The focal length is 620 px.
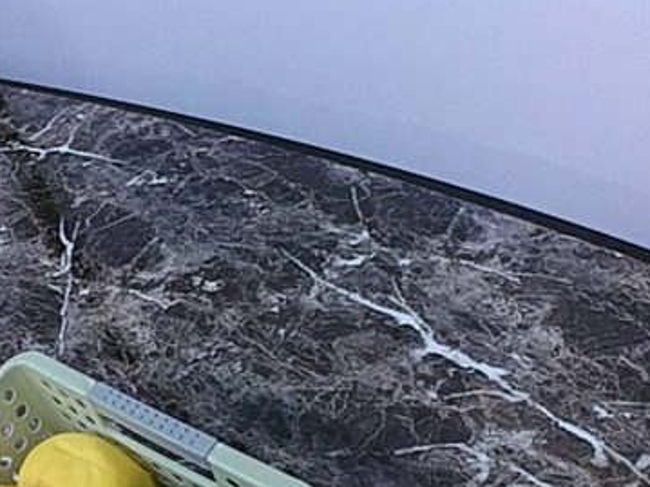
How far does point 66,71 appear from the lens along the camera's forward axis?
2.514ft

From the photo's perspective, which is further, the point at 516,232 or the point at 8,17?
the point at 8,17

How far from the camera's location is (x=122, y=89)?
720 millimetres

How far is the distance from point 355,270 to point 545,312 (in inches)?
5.52

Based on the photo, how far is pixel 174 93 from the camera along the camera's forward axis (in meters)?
0.67

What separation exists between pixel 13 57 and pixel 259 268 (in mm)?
624

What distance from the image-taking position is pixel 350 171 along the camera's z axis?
21.41 inches

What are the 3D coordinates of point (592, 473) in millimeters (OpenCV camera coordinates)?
(155, 129, 317)

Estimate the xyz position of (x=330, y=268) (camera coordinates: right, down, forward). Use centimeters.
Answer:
(0.4, 1.9, 45.9)

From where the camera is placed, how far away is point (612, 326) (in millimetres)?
389

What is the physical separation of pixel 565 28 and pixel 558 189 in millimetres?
135

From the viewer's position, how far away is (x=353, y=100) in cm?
53.9

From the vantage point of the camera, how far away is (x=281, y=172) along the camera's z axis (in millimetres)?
554

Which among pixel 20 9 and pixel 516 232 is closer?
pixel 516 232

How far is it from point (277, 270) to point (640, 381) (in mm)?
269

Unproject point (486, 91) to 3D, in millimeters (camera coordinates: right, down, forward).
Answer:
(124, -118, 459)

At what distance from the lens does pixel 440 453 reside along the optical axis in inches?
13.40

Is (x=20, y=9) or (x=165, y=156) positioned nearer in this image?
(x=165, y=156)

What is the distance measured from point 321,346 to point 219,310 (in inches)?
3.27

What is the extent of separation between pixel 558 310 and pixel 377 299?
0.13 meters

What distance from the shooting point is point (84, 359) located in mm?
423

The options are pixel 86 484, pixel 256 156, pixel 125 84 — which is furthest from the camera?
pixel 125 84

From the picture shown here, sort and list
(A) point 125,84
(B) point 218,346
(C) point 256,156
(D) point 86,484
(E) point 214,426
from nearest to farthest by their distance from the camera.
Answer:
(D) point 86,484
(E) point 214,426
(B) point 218,346
(C) point 256,156
(A) point 125,84
